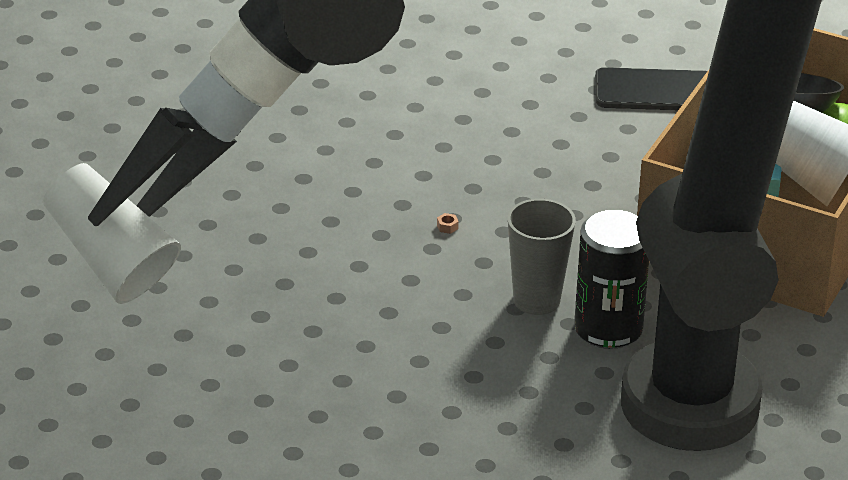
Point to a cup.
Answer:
(814, 151)

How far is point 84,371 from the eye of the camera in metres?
2.57

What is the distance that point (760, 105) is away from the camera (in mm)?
2305

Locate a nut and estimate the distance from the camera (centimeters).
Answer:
(447,223), 274.9 centimeters

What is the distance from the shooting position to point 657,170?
2.65 meters

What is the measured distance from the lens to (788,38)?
7.442ft

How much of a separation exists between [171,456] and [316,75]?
62.6 centimetres

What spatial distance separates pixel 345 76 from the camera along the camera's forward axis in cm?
297.1

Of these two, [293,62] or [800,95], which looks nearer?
[293,62]

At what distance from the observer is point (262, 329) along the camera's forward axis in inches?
103.44

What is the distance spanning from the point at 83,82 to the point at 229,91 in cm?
77.7

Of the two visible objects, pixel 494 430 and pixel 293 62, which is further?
pixel 494 430

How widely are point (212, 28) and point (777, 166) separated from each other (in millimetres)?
690

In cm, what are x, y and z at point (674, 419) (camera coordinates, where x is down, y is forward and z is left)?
(16.2, 248.3, -22.7)

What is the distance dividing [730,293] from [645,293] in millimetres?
203

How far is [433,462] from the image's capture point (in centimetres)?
248.2

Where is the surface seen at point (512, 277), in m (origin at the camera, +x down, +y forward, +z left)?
(0.036, 2.646, -0.085)

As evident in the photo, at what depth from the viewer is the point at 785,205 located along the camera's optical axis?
2.61 m
